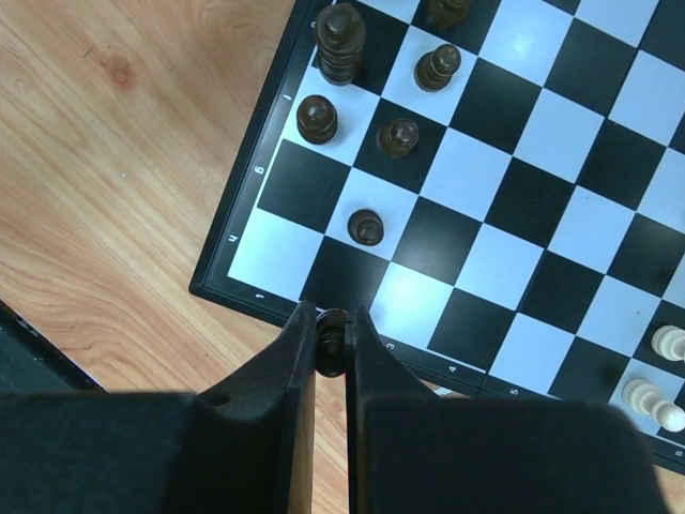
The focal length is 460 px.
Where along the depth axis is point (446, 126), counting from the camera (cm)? 19.6 centimetres.
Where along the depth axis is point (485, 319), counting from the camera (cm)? 21.1 centimetres.
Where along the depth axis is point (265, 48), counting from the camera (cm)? 20.4 centimetres.
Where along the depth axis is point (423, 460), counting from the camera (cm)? 3.1 centimetres.
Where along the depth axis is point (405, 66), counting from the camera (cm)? 19.1 centimetres.
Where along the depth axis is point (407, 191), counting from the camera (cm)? 20.0 centimetres.
